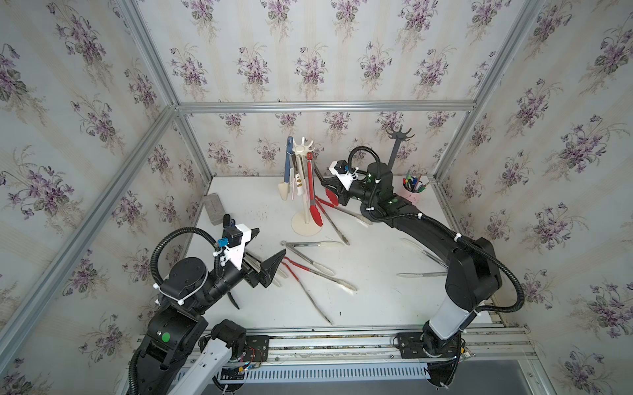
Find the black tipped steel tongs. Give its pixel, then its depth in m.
(230, 295), 0.826 m
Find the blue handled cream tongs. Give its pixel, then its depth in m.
(282, 189), 0.867 m
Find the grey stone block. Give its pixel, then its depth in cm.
(216, 211), 105.1 cm
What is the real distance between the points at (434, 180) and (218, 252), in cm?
115.3
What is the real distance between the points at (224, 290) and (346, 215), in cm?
68.0
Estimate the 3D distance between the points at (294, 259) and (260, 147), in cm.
55.9
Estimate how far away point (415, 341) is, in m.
0.756
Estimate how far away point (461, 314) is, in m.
0.534
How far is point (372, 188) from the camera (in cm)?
66.7
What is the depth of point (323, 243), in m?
0.965
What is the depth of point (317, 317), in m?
0.806
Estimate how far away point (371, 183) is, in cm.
65.8
